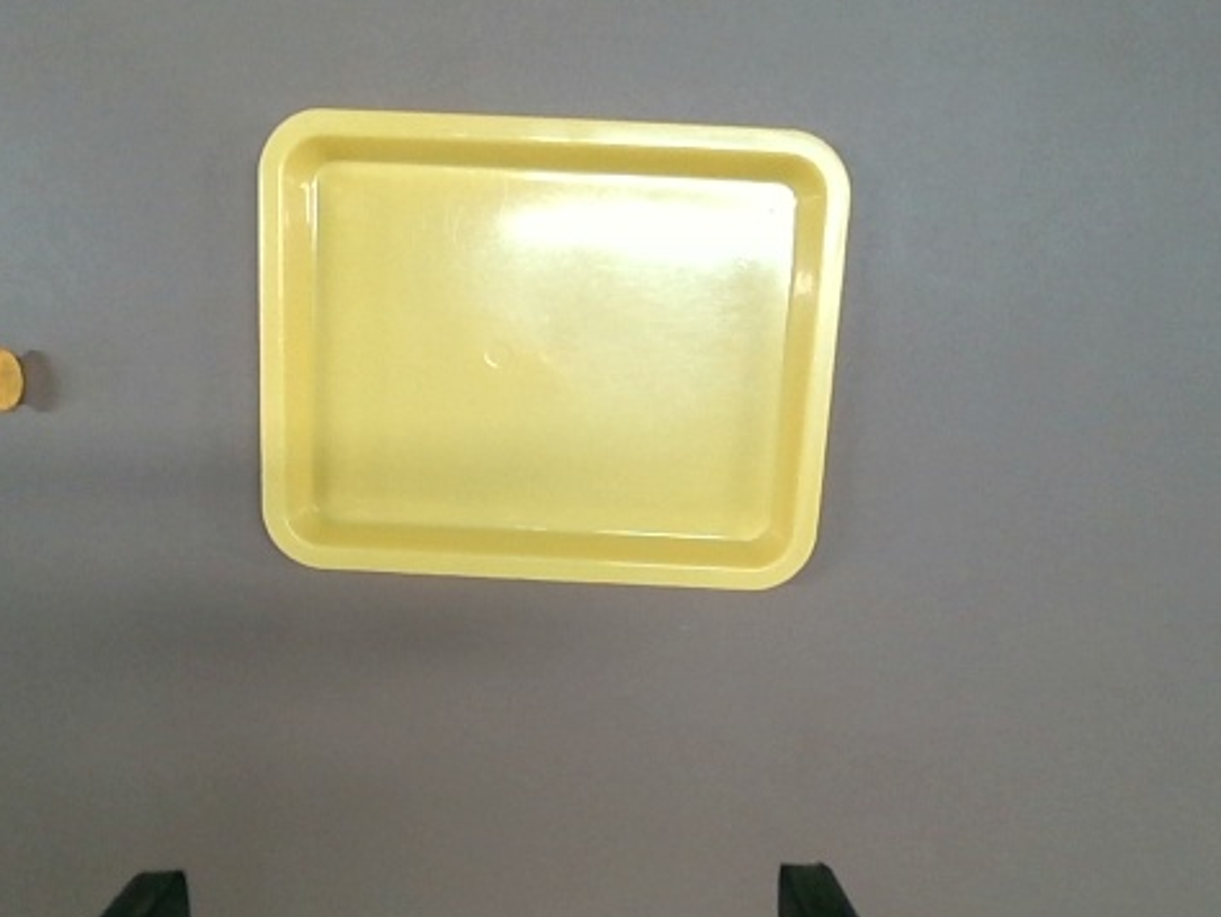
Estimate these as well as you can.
**Question:** For my lab report, what is the width of the yellow tray? [cm] No need to be exact. Number only.
**Answer:** 33

**Question:** Find the depth of the yellow tray. [cm] No need to be exact. Number only.
**Answer:** 60

